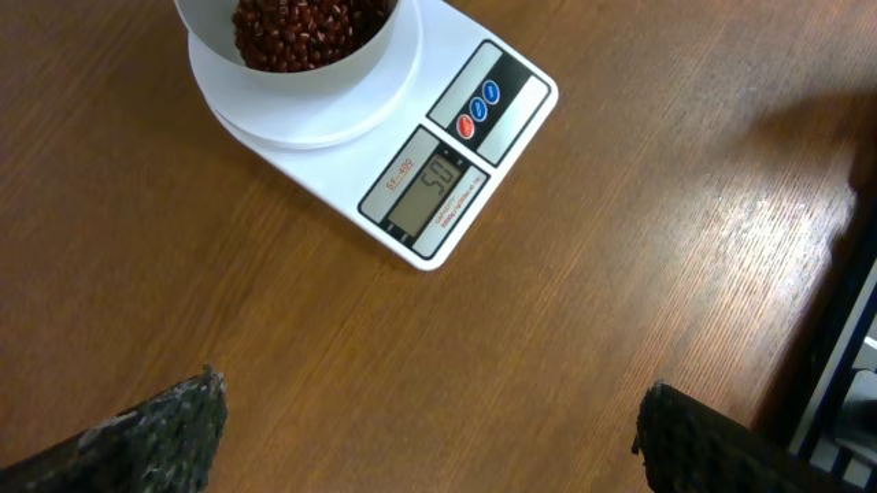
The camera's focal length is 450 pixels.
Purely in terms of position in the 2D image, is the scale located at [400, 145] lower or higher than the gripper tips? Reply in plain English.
In the 2D image, the scale located at [400, 145] appears higher than the gripper tips.
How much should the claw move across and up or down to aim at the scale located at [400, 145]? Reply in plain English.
The alignment correction needed for the scale located at [400, 145] in the end effector's frame is 24mm to the left and 7mm up.
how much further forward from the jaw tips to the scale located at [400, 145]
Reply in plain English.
Ignoring sideways offset, the scale located at [400, 145] is ahead of the fingertips along the tool axis by 208mm.
